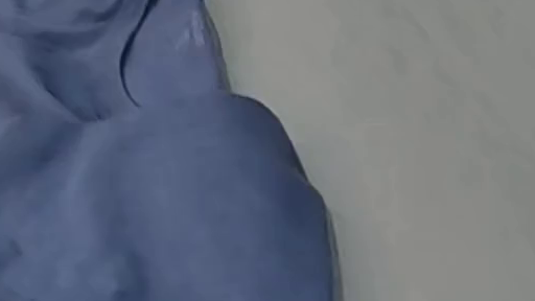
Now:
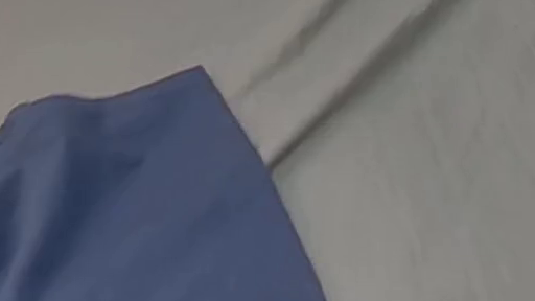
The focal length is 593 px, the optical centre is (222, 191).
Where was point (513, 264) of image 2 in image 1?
out of view
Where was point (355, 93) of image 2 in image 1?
out of view
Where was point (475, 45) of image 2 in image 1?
out of view
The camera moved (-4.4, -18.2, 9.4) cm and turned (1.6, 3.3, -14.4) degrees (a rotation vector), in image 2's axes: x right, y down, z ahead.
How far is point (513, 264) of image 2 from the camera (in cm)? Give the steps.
In image 1: out of view, so can't triangulate
Depth by eye ≈ 25.8 cm
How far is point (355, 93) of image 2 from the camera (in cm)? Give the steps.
In image 1: out of view, so can't triangulate
Depth by eye ≈ 34.4 cm
